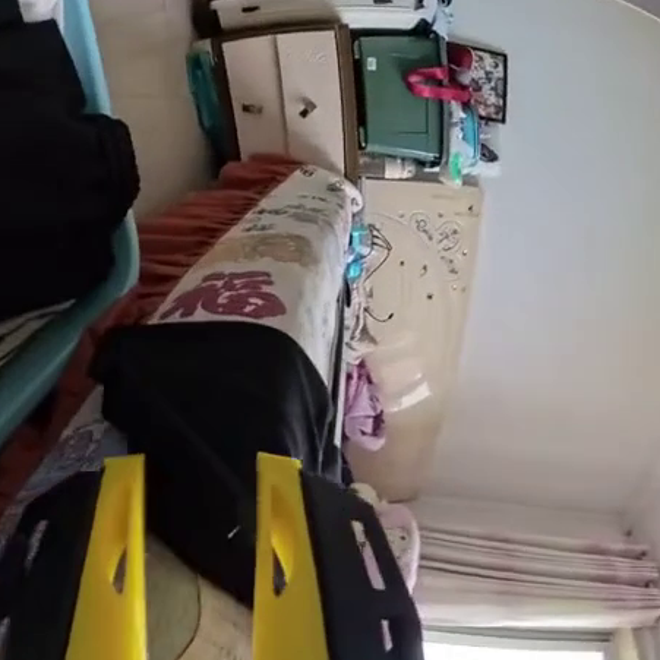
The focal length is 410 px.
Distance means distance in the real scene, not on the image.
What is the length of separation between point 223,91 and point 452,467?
8.057 feet

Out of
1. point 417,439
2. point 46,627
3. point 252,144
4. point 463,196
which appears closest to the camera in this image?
point 46,627

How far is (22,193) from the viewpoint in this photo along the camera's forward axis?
19.9cm

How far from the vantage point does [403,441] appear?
2508 mm

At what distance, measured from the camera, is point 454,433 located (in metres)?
2.546

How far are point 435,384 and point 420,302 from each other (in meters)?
0.506

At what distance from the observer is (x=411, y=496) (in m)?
2.722

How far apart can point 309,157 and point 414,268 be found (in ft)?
2.842

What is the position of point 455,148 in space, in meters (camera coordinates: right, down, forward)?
(0.515, -0.715, 1.583)

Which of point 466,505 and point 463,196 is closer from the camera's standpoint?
point 463,196

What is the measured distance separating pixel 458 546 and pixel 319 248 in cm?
231.8

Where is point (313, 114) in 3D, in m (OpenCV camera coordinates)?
(-0.013, -0.710, 1.317)

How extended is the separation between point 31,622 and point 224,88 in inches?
60.53

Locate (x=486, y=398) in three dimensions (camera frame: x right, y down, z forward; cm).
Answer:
(94.4, 35.7, 241.8)

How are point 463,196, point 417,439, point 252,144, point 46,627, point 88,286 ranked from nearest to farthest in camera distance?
point 46,627 < point 88,286 < point 252,144 < point 463,196 < point 417,439

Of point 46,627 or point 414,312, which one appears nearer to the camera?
point 46,627

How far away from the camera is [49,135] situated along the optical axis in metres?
0.227

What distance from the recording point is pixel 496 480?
2661 mm

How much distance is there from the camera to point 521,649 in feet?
6.537

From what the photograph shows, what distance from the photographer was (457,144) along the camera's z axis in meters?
1.578

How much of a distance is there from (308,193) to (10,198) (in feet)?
3.246

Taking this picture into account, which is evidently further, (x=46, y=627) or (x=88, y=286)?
(x=88, y=286)

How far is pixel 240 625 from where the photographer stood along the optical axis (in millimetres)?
147
